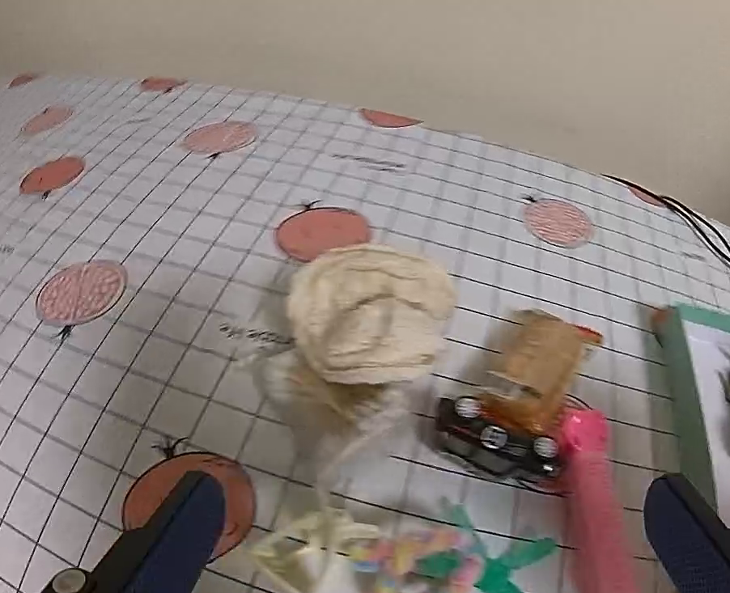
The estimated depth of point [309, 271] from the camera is 25.8 centimetres.
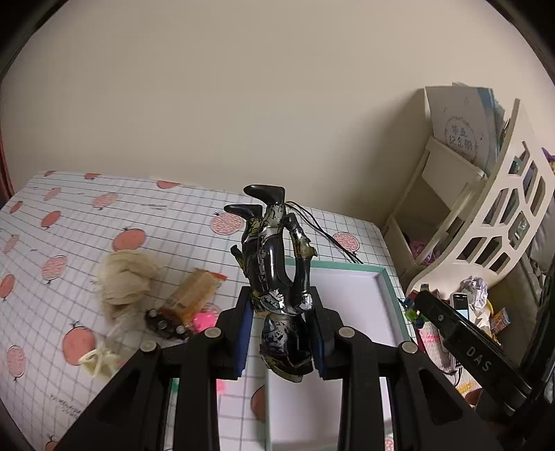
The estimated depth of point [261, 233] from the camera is 10.6 centimetres.
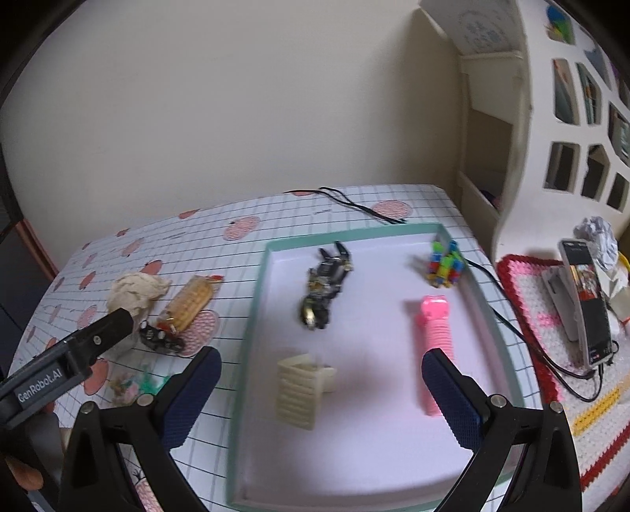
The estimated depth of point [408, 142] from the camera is 43.2 centimetres.
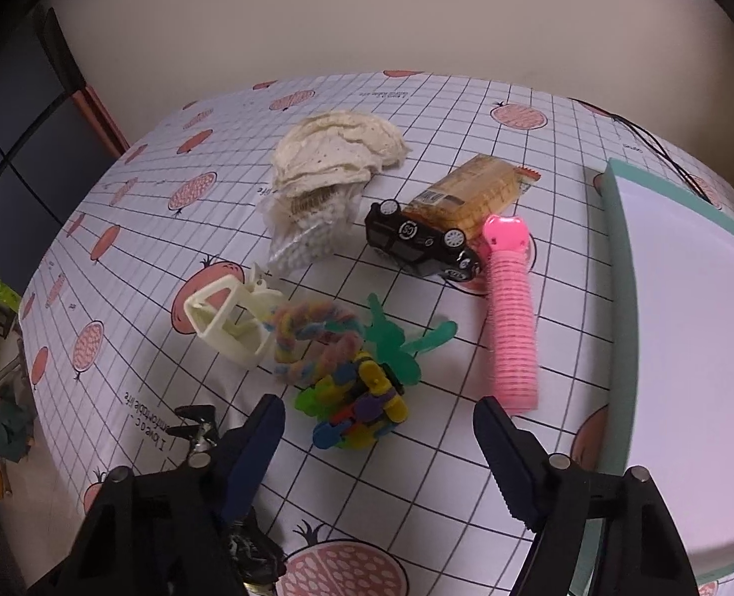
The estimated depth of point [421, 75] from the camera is 35.6 centimetres.
